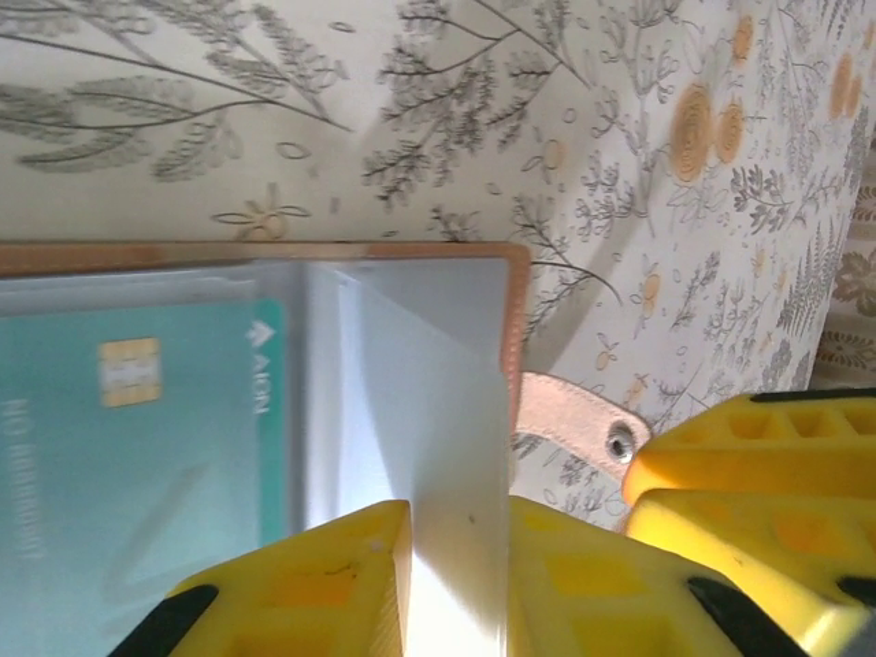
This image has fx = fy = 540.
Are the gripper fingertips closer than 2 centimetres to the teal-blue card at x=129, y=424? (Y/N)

N

